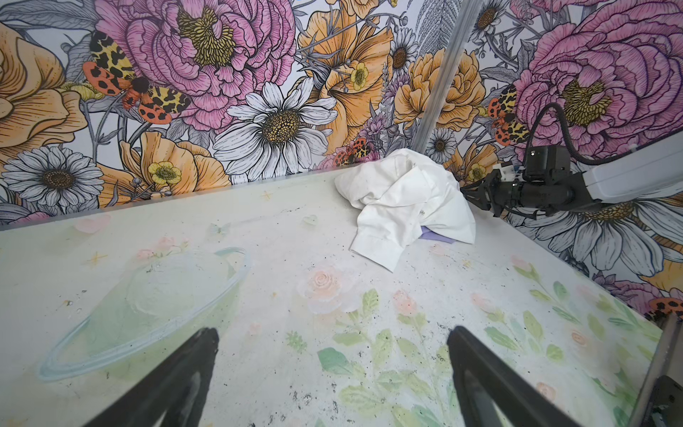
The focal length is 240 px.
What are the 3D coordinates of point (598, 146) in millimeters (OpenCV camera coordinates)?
(609, -128, 551)

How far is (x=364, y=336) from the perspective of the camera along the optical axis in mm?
376

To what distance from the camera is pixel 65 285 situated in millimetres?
366

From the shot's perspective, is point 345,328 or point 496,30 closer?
point 345,328

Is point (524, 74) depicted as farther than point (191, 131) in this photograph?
Yes

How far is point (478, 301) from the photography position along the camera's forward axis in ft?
1.505

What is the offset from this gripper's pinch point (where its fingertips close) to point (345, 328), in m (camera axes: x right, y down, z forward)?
(0.019, 0.131, 0.286)

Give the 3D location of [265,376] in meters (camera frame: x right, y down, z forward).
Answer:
(-0.089, 0.210, 0.317)

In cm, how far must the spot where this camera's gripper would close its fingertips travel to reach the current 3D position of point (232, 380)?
29.6

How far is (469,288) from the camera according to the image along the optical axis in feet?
1.570

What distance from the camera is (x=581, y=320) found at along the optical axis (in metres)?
0.462

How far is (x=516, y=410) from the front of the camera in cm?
6.5

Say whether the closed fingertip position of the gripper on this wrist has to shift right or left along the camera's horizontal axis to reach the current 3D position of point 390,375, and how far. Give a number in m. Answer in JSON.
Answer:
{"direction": "right", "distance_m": 0.082}

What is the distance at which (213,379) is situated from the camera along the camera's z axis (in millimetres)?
306

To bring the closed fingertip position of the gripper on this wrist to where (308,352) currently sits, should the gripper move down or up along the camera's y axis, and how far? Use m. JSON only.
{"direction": "down", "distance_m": 0.146}

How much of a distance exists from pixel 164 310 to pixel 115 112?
0.355 metres

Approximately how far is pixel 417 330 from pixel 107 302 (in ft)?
1.573

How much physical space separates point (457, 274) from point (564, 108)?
18.80 inches

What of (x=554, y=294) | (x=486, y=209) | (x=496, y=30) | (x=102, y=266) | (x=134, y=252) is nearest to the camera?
(x=102, y=266)

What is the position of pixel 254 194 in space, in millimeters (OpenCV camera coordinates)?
(-198, -27, 602)

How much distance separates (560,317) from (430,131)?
65.2 centimetres

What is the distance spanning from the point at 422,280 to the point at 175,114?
0.592 meters

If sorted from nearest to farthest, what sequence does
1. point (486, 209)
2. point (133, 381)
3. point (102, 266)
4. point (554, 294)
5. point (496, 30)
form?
1. point (133, 381)
2. point (102, 266)
3. point (554, 294)
4. point (486, 209)
5. point (496, 30)

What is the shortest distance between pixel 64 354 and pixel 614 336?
0.875 m

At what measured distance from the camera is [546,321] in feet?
1.472

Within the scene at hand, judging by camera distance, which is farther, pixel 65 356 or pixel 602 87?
pixel 602 87

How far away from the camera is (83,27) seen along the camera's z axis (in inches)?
14.65
